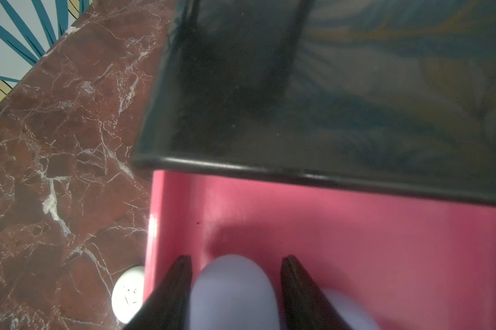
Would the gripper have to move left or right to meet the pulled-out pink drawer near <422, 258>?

For the pulled-out pink drawer near <422, 258>, it's right.

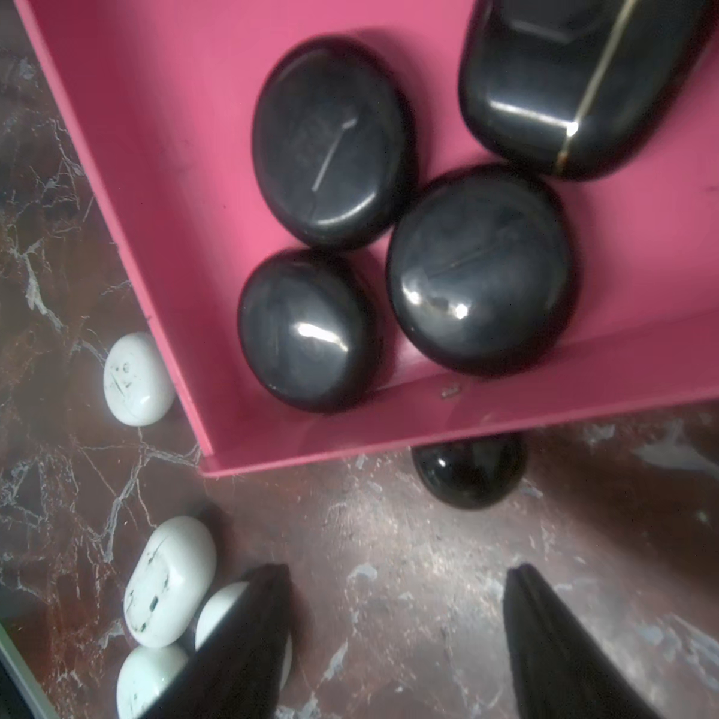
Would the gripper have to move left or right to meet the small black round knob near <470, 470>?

For the small black round knob near <470, 470>, it's right.

